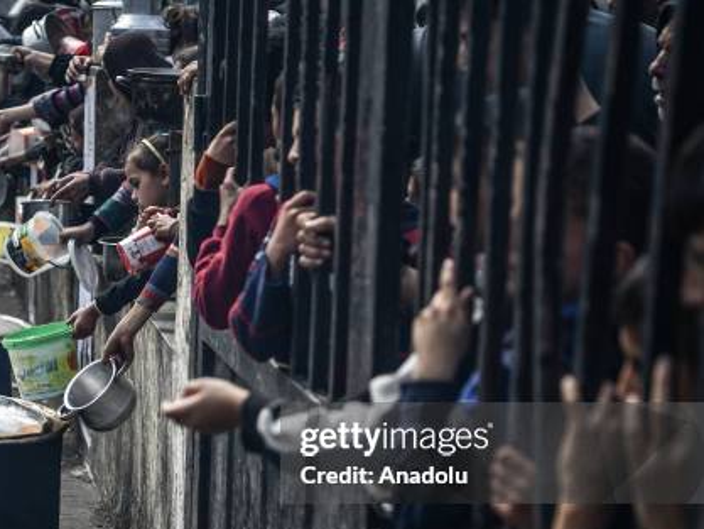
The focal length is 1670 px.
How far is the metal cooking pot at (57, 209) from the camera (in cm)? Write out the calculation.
Opposite edges: (21, 211), (80, 216)
Actual size ≈ 27.5 cm
Size in pixels = √((80 - 21)² + (216 - 211)²) = 59 px
Depth = focal length · actual size / size in pixels = 1670 · 27.5 / 59 = 778.4 cm
